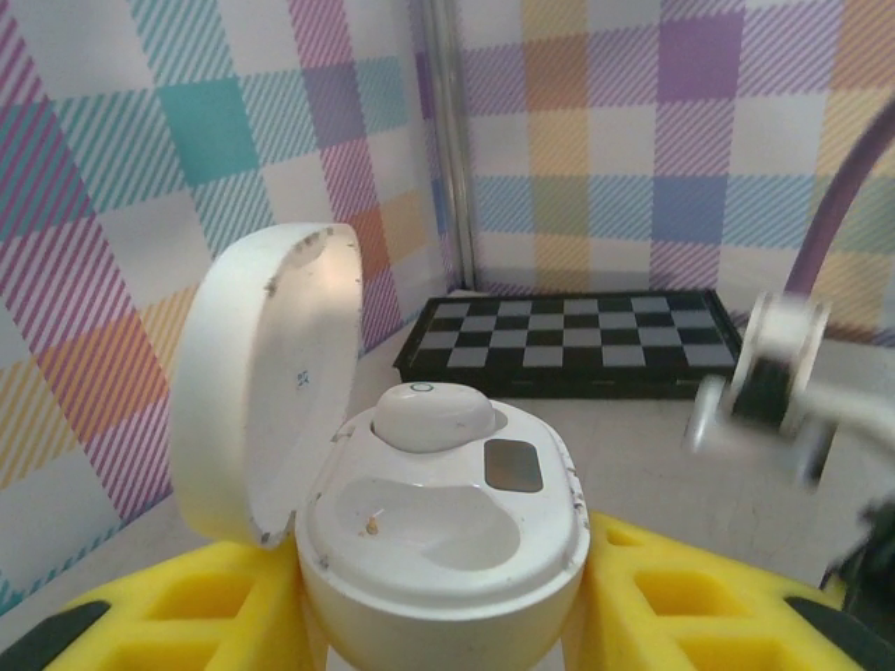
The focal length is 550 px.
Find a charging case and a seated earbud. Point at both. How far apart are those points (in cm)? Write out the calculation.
Charging case: pixel (441, 538), depth ≈ 6.7 cm
Seated earbud: pixel (434, 414), depth ≈ 8.5 cm
Offset in the image plane ≈ 1.3 cm
Depth offset = 8.5 − 6.7 = 1.8 cm
Total distance = √(offset in the image plane² + depth offset²) = √(1.3² + 1.8²) = 2.2 cm
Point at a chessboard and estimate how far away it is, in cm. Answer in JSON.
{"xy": [572, 343], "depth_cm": 59.0}
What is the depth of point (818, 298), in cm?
66.4
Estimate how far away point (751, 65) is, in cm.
60.4
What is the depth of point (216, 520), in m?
0.059
